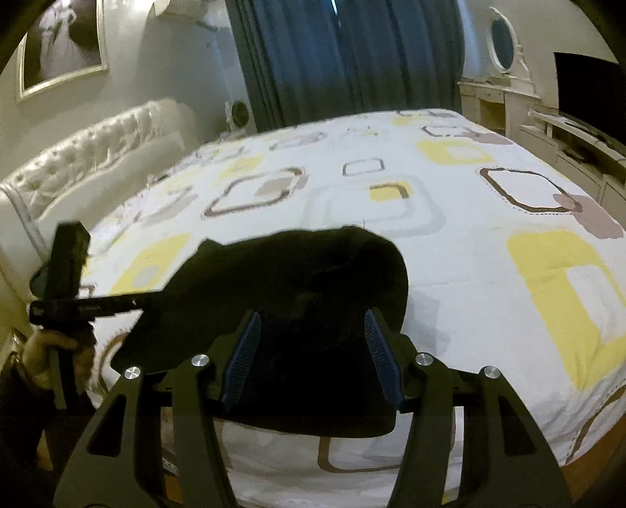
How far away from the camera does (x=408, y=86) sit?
2291mm

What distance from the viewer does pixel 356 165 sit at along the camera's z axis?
62.1 cm

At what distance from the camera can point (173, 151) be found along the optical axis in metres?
1.406

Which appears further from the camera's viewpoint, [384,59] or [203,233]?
[384,59]

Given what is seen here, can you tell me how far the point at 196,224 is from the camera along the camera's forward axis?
54.0 centimetres

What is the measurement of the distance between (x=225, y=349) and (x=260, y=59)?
3383 millimetres

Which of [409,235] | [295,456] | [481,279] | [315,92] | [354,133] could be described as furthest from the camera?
[315,92]

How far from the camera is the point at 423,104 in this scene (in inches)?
94.26

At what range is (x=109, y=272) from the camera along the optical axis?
1.563 feet

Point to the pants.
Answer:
(297,281)

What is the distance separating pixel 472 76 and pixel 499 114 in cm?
91.9

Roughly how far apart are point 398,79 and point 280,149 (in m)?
2.406

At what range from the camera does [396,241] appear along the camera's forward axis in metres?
0.331

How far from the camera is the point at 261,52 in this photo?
7.271ft

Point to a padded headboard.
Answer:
[78,156]

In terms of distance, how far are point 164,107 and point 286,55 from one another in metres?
1.806

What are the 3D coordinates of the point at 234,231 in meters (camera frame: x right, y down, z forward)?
(-0.159, -0.042, 0.463)

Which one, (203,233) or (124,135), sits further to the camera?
(124,135)

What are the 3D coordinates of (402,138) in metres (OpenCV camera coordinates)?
(0.328, -0.424, 0.779)
